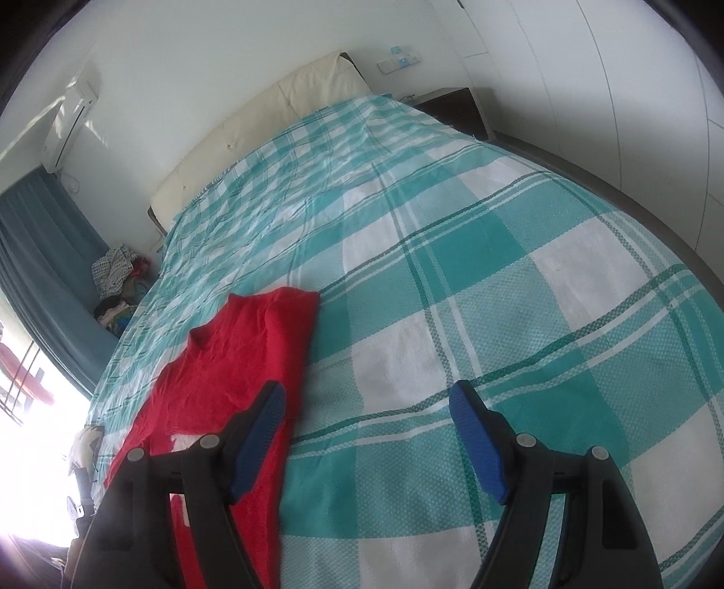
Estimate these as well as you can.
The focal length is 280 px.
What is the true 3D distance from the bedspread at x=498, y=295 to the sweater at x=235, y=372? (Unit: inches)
About 11.7 in, straight-line.

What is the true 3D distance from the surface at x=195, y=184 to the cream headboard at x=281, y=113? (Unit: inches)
About 27.0 in, straight-line.

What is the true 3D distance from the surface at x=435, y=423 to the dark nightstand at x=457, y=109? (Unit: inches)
About 59.6 in, straight-line.

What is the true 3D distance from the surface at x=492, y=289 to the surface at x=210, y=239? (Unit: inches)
About 49.0 in, straight-line.

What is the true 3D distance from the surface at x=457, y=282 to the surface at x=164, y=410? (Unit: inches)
About 19.1 in, straight-line.

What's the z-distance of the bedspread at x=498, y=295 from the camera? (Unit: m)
About 0.196 m.

